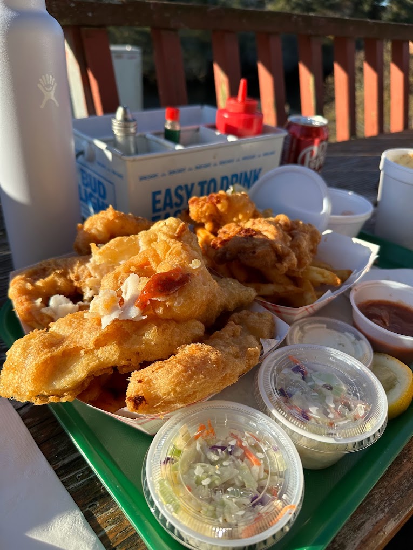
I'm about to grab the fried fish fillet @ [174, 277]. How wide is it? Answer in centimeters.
About 5.9 centimeters.
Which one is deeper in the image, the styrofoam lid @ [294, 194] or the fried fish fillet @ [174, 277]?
It's the styrofoam lid.
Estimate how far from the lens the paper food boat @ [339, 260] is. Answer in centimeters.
The camera is 49.2 centimeters from the paper food boat @ [339, 260].
